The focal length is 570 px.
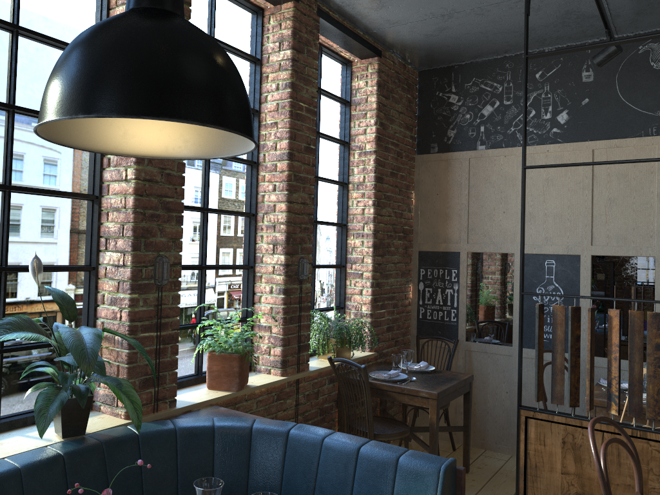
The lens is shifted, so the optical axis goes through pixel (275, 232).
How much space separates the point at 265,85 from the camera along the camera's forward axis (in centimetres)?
373

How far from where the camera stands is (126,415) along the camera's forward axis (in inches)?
101

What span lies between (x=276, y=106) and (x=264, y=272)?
3.53 ft

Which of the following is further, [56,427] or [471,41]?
[471,41]

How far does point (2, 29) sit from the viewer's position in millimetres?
2392

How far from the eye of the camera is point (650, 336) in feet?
8.68

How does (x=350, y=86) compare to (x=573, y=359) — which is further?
(x=350, y=86)

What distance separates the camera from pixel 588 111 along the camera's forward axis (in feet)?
14.5

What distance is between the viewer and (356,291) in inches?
182

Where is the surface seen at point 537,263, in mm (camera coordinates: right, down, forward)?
(2103, 245, 4573)

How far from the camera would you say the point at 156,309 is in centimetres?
272

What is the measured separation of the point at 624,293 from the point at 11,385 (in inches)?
162

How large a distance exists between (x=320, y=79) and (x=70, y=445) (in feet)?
10.4

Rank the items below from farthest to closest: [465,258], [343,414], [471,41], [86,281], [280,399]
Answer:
[465,258] → [471,41] → [343,414] → [280,399] → [86,281]

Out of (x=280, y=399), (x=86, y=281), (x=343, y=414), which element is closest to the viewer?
(x=86, y=281)

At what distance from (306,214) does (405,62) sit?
82.7 inches

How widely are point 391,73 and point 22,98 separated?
10.5 feet

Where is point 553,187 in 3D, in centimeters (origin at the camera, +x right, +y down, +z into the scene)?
(221, -36, 453)

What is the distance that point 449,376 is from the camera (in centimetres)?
415

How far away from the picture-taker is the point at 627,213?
422 cm

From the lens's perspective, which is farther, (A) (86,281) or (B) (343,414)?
(B) (343,414)

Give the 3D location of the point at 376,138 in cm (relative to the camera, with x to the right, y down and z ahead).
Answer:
(81, -77, 459)

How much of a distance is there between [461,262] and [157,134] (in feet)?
12.7
